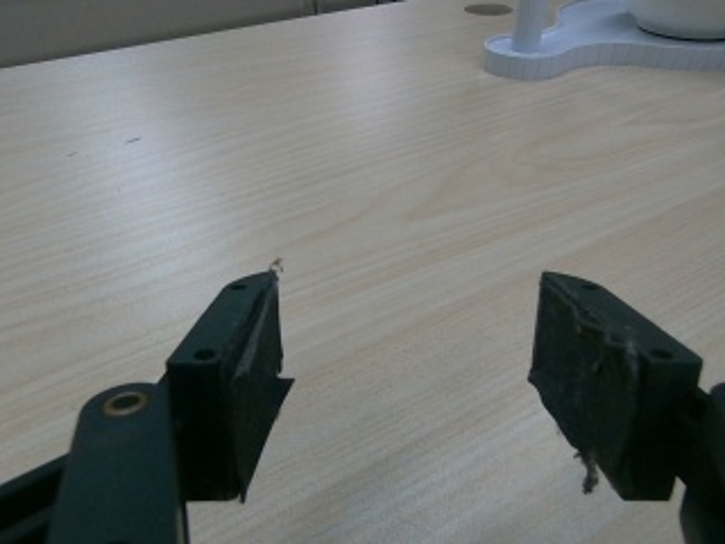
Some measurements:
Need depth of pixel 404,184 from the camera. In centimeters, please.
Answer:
23.9 centimetres
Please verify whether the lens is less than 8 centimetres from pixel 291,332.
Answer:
no
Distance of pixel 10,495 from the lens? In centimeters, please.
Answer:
6.0 centimetres
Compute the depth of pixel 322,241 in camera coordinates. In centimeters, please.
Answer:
20.6 centimetres
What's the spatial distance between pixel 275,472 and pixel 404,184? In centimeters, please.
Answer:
15.1 centimetres
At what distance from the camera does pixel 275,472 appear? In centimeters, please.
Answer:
13.0 centimetres
